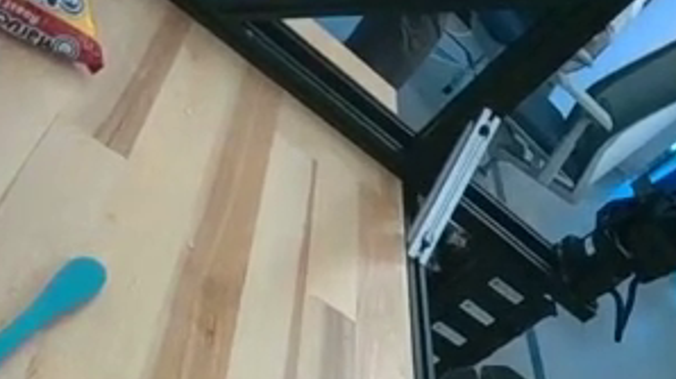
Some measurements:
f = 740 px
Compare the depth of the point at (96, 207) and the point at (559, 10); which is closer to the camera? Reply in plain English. The point at (96, 207) sits closer.
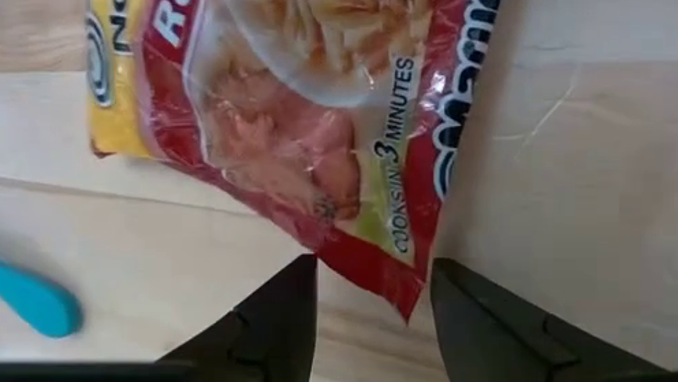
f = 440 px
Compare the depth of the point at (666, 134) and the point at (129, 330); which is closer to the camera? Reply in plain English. The point at (666, 134) sits closer.
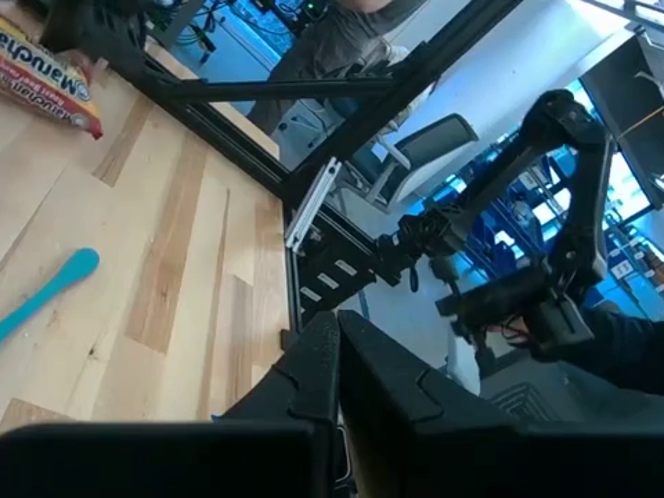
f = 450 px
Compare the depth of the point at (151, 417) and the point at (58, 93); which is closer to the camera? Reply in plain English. The point at (151, 417) sits closer.
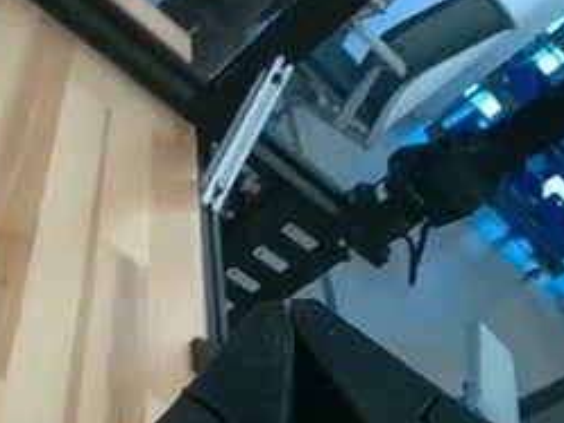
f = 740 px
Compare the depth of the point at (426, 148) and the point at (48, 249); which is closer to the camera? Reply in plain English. The point at (48, 249) sits closer.
